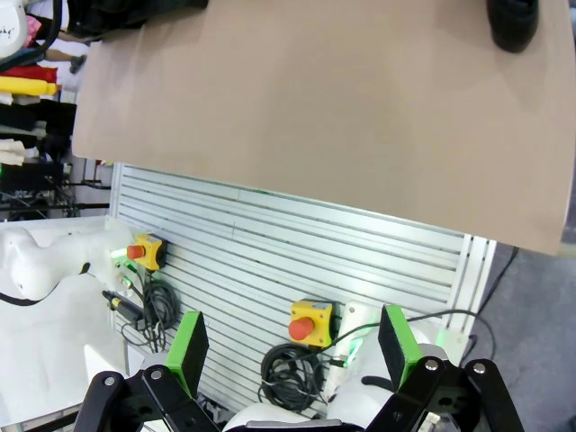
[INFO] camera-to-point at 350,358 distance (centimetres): 55.7
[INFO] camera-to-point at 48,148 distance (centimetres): 258.2
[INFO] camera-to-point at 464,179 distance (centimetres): 38.5
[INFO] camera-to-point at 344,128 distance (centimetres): 45.8
